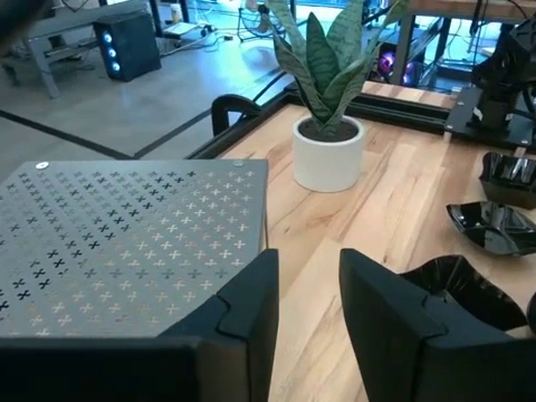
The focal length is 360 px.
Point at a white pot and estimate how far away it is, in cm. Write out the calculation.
Position in the image: (326, 145)
Endpoints: (294, 153), (362, 153)
Size in the image = 362 − 294 = 68 px
Real size ≈ 9.0 cm
Distance from the camera = focal length × real size ÷ size in the image = 360 × 9.0 ÷ 68 = 47.6 cm
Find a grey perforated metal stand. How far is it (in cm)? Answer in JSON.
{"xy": [97, 247], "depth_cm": 22.8}
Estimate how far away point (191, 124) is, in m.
2.712
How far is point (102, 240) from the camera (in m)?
0.233
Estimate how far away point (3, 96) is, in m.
3.251
